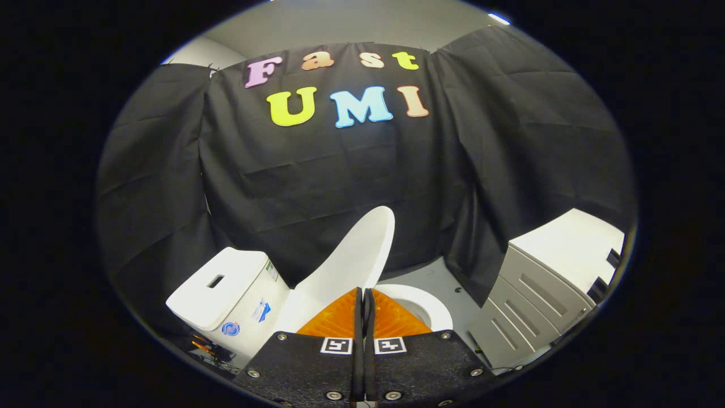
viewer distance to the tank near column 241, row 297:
31 centimetres.
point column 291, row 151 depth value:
102 centimetres.
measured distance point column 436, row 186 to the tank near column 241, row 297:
128 centimetres.
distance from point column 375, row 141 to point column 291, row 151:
53 centimetres.
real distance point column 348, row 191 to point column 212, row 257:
100 centimetres.
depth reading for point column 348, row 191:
113 centimetres.
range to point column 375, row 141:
111 centimetres.
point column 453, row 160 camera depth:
114 centimetres.
